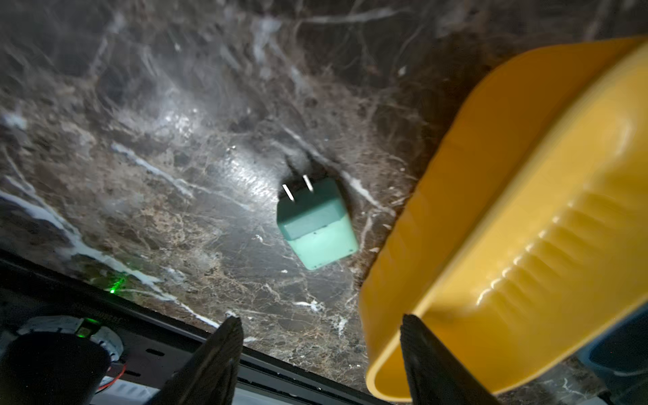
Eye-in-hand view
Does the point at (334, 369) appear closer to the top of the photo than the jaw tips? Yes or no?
no
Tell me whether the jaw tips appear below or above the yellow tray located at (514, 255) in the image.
below
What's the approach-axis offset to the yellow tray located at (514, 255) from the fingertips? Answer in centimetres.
10.3 centimetres
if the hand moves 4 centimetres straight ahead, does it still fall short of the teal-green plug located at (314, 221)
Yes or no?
yes
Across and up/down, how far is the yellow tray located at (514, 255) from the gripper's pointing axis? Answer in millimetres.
right 181 millimetres, down 52 millimetres
